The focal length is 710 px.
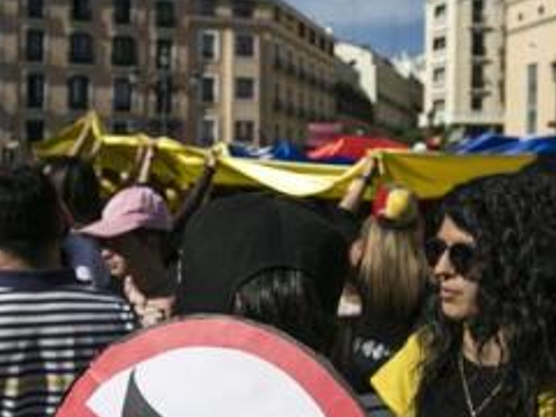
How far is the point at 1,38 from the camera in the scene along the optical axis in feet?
173

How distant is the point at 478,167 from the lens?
6357mm

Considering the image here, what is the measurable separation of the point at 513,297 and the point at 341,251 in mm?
472

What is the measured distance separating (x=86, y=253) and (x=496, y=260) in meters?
2.55

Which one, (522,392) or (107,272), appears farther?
(107,272)

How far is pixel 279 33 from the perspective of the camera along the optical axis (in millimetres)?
62379

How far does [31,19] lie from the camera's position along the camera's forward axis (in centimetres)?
5349

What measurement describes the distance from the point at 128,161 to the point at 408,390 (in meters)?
5.63

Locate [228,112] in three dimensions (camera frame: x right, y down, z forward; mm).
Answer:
(-4284, -8000, 59047)

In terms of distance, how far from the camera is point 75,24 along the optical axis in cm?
5446

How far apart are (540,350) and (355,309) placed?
222 centimetres

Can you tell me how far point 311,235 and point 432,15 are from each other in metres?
75.5

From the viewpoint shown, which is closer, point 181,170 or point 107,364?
point 107,364

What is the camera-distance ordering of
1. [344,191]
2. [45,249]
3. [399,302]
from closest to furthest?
[45,249], [399,302], [344,191]

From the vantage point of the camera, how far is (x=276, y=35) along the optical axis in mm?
62168

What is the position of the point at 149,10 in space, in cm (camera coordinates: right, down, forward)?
(-1037, -1579, 5619)

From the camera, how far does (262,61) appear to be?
60542 millimetres

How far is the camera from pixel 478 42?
69.3 metres

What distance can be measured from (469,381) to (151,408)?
0.98m

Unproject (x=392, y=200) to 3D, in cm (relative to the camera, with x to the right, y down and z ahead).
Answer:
(53, -4, 339)

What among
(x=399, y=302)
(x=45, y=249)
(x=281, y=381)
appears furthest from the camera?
(x=399, y=302)

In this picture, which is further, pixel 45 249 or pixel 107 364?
pixel 45 249

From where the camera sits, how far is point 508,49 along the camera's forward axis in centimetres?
6228
